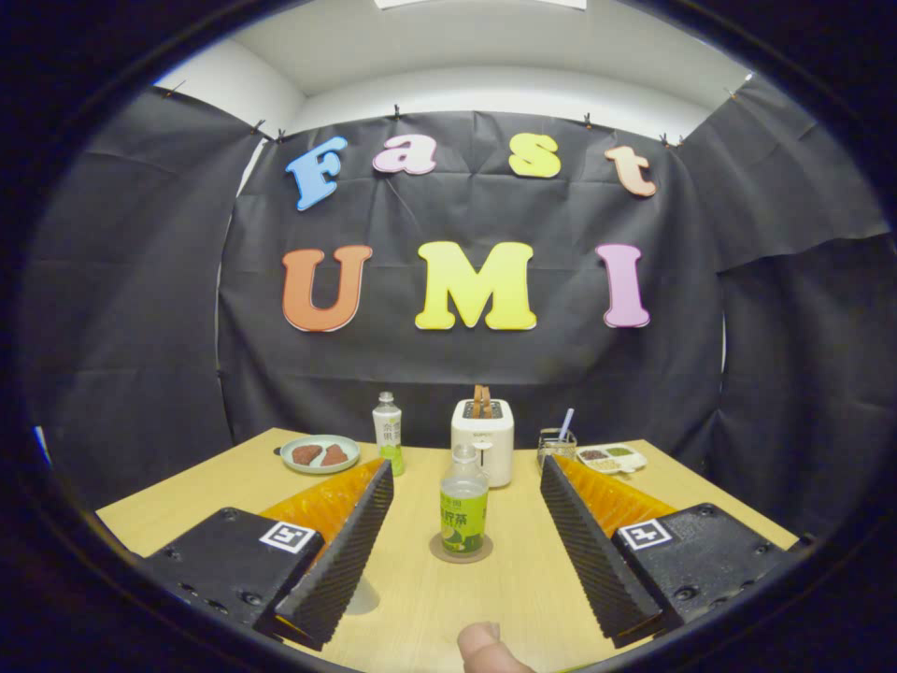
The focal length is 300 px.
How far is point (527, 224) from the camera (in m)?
0.86
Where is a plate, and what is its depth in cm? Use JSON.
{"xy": [324, 440], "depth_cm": 70.6}
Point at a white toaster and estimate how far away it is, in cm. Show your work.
Location: (486, 433)
Endpoints: (451, 443), (513, 443)
Span in pixels = 513 - 451 = 62 px
Actual span ≈ 11.9 cm
Depth = focal length * actual span / span in pixels = 300 * 11.9 / 62 = 57.6 cm
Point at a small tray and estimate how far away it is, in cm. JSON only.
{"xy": [611, 464], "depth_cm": 58.3}
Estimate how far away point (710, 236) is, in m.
0.81
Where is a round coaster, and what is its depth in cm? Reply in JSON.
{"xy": [441, 552], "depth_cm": 33.5}
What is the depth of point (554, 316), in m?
0.84
